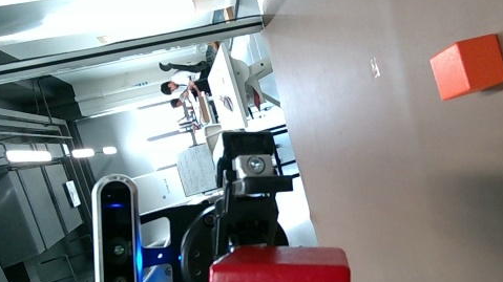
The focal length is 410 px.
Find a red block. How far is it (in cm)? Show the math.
Position in the image: (470, 65)
Edge pixels: (435, 75), (501, 56)
Apparent size = sqrt((501 - 435)^2 + (75 - 56)^2) = 69 px
Actual size: about 6.6 cm
Depth = focal length * actual size / apparent size = 410 * 6.6 / 69 = 39.2 cm
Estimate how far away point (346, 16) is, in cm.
71.8
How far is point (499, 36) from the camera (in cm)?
40.5
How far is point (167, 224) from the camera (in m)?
0.272
